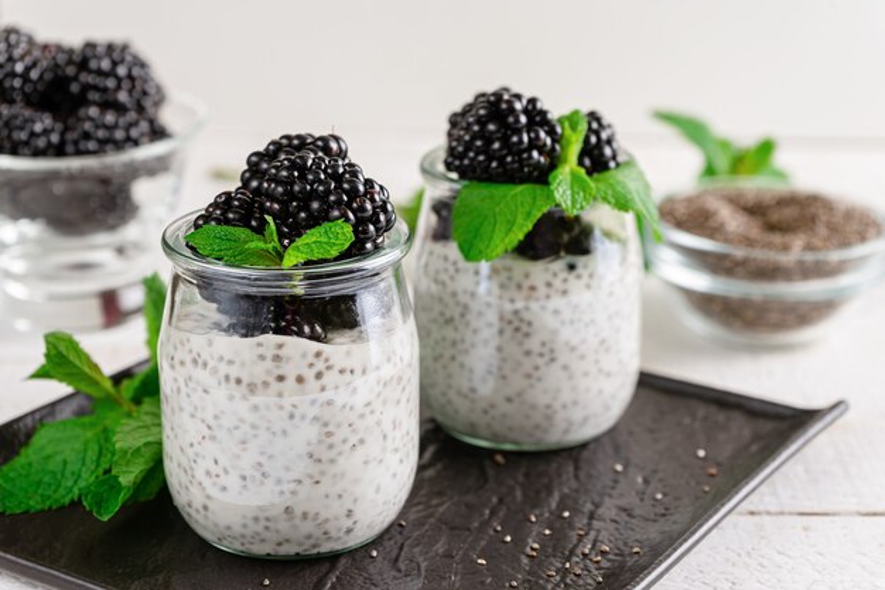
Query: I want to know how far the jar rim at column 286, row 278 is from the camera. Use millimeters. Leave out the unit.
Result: 517
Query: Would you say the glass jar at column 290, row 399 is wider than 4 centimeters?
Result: yes
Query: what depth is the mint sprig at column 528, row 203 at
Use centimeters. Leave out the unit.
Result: 57.8
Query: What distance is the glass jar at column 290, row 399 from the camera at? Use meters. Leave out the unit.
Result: 0.528
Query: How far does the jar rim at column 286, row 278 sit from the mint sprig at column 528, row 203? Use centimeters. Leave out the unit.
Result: 9.3
